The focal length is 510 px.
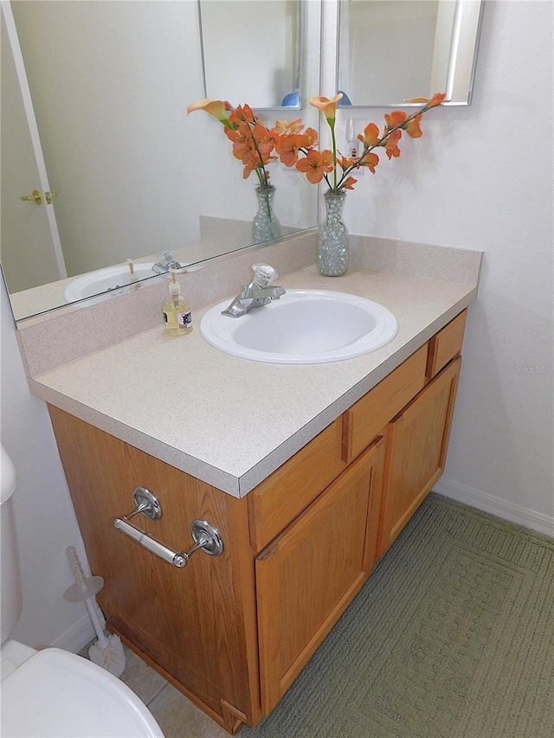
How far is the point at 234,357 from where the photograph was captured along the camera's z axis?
112 centimetres

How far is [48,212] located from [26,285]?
0.16m

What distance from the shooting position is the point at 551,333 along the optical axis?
4.91 ft

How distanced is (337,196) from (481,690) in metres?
1.40

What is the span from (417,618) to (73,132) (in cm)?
152

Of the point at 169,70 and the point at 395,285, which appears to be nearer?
the point at 169,70

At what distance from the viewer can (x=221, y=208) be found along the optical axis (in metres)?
1.45

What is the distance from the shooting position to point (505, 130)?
1.37m

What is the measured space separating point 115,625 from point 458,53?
5.85ft

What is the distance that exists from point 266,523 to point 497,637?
96 cm

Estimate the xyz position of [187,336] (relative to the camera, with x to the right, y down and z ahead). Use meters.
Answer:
(-0.22, -0.08, 1.23)

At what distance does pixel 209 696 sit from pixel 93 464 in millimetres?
613

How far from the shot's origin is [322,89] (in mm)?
1613

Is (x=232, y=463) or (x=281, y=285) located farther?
(x=281, y=285)

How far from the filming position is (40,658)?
91 centimetres

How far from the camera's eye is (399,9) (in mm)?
1396

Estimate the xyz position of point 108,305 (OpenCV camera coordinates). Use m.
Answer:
(-0.38, -0.14, 1.16)

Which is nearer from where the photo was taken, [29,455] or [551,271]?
[29,455]

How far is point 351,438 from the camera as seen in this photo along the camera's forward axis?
1.06 metres

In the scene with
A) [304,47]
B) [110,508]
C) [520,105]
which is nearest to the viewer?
[110,508]

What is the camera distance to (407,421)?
133cm

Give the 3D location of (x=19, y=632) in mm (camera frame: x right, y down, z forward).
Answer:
(-620, 634, 1231)

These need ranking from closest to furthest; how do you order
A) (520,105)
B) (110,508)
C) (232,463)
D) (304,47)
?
(232,463) → (110,508) → (520,105) → (304,47)
